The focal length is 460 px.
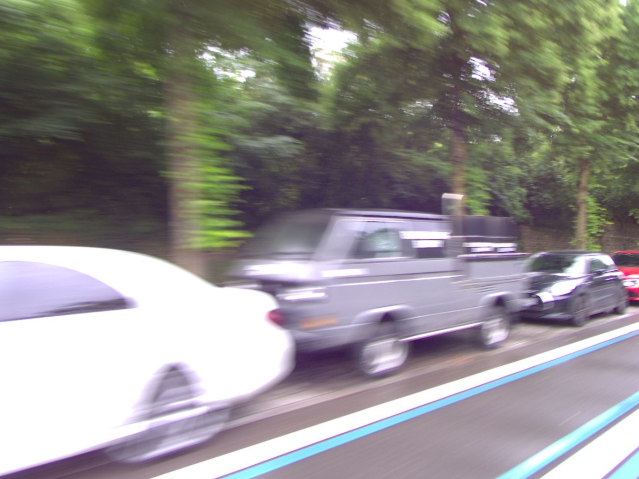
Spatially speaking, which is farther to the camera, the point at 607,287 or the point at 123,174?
the point at 123,174

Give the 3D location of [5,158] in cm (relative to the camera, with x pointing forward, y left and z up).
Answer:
(1245, 855, 213)

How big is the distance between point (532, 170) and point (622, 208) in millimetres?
9994

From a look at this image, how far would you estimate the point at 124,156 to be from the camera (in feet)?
40.1

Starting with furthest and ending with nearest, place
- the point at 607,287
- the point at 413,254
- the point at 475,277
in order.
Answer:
the point at 607,287
the point at 475,277
the point at 413,254

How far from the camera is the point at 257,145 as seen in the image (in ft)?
41.2

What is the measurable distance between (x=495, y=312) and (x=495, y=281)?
446 millimetres

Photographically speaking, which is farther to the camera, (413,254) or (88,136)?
(88,136)

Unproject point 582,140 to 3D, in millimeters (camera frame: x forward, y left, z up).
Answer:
(15894, -9108, 3294)

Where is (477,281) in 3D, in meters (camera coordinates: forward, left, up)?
(6.39, -2.19, -0.56)

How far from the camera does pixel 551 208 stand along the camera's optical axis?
2807 centimetres

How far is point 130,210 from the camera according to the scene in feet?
43.6

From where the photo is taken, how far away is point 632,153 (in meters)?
21.3

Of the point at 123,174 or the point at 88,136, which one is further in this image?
the point at 123,174

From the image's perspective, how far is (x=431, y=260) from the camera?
5749 millimetres

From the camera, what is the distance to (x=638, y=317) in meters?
9.73

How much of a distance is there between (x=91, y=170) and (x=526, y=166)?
21.7 m

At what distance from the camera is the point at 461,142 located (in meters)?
12.3

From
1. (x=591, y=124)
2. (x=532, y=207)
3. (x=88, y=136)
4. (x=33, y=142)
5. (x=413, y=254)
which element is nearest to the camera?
(x=413, y=254)

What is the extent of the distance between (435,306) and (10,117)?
9786 mm

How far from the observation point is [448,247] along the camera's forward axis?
6.02m

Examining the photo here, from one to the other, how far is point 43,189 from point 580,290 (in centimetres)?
1229

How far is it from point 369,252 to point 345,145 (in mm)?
11959
